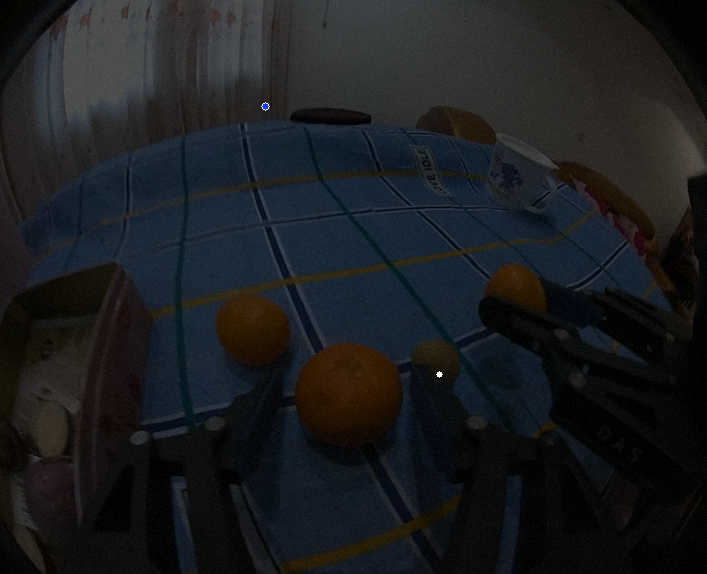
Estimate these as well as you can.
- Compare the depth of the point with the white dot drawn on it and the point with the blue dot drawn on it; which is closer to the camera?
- the point with the white dot drawn on it
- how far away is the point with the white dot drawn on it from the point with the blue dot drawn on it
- 2.200m
